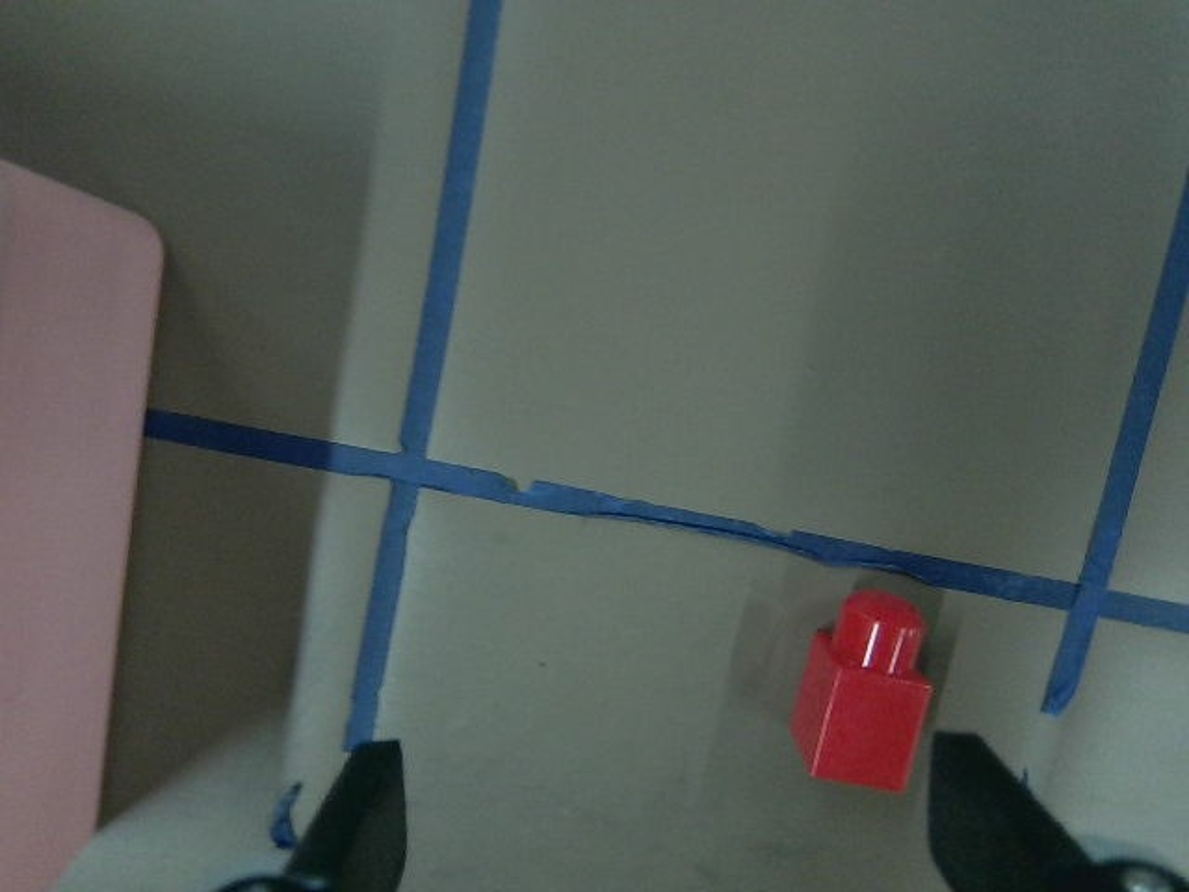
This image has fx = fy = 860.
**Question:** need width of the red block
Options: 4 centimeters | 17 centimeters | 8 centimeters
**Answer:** 4 centimeters

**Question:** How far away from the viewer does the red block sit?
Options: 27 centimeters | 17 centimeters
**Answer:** 27 centimeters

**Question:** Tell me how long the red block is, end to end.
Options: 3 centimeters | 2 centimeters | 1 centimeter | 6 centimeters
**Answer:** 6 centimeters

